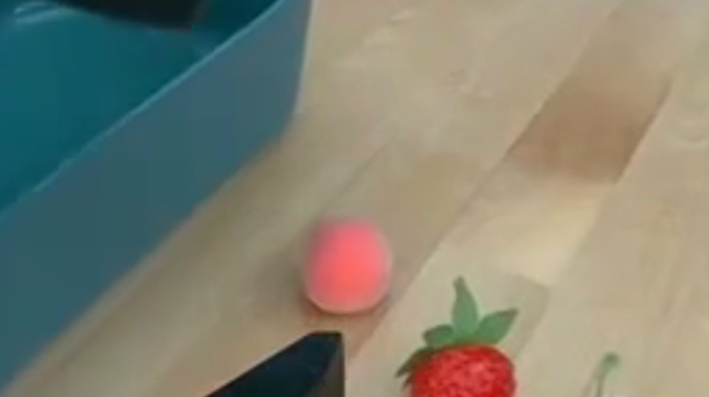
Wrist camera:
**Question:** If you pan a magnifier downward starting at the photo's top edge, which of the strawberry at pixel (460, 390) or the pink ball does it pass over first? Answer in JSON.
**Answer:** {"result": "the pink ball"}

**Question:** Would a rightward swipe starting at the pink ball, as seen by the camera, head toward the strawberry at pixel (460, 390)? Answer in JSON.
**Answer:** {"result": "yes"}

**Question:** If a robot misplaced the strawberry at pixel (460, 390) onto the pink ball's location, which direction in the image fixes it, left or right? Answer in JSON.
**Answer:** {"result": "right"}

